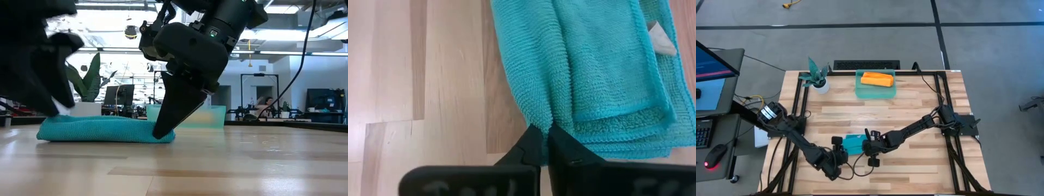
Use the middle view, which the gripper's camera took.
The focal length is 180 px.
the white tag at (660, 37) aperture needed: 1.1 centimetres
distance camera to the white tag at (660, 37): 11.3 centimetres
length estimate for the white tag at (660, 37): 2.5 centimetres
